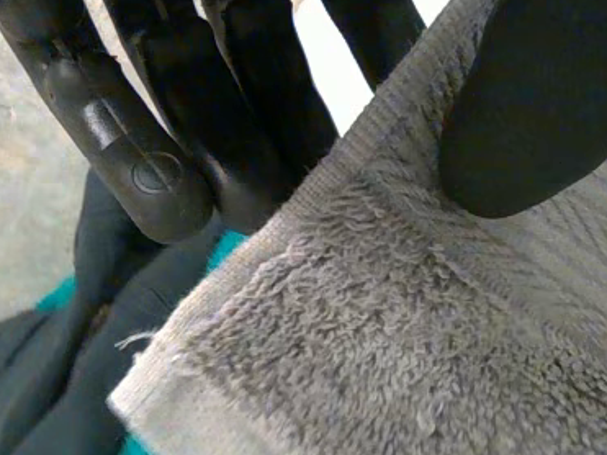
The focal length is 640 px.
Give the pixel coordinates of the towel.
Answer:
(537,401)

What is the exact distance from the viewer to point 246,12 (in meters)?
0.131

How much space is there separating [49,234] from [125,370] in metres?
0.339

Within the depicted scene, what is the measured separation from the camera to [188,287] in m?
0.290

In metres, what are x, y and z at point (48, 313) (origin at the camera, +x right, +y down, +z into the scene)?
(-0.173, 0.059, 0.439)

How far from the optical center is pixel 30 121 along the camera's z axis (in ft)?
1.745

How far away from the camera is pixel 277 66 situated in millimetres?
131

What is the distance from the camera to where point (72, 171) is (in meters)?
0.556

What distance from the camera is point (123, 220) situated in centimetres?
33.6

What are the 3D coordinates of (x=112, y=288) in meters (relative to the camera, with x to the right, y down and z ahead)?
(-0.092, 0.030, 0.313)

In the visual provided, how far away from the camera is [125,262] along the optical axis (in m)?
0.328

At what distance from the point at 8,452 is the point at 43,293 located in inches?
13.30

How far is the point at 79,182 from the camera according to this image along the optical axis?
561mm
